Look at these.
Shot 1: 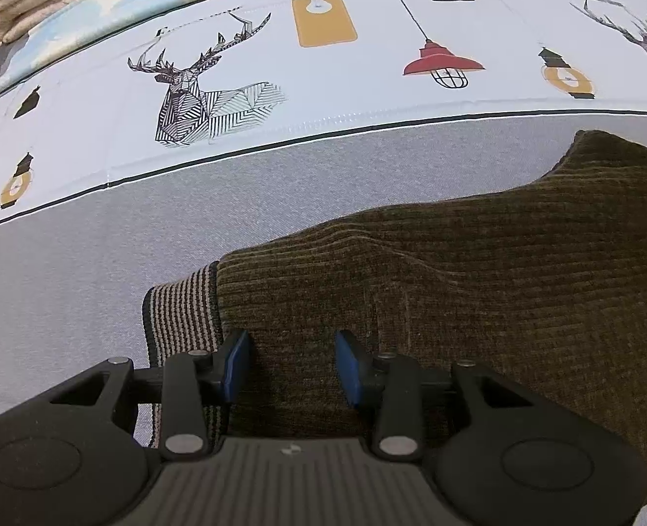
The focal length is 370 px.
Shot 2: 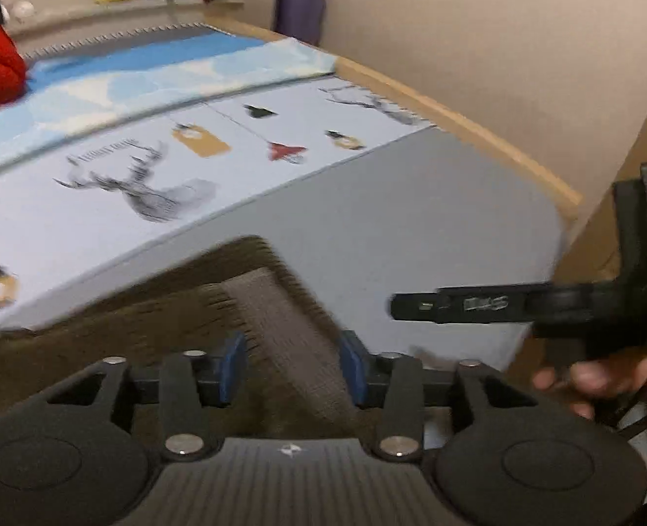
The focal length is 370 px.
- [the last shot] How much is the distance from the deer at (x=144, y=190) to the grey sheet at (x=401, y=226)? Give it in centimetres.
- 37.9 cm.
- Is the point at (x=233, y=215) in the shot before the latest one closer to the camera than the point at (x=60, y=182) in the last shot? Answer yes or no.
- Yes.
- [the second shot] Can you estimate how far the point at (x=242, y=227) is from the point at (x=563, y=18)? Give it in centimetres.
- 111.6 cm.
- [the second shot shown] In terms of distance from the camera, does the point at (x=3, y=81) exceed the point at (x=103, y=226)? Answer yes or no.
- Yes.
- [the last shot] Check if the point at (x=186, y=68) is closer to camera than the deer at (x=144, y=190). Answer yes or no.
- No.
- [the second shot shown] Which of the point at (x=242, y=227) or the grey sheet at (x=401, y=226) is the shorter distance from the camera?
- The point at (x=242, y=227).
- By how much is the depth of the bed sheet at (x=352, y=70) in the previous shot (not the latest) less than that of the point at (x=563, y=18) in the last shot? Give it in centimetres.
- 42.3 cm.
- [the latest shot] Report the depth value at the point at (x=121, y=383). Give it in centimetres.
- 7.7 cm.
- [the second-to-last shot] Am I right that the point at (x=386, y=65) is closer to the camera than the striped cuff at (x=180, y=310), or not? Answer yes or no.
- No.
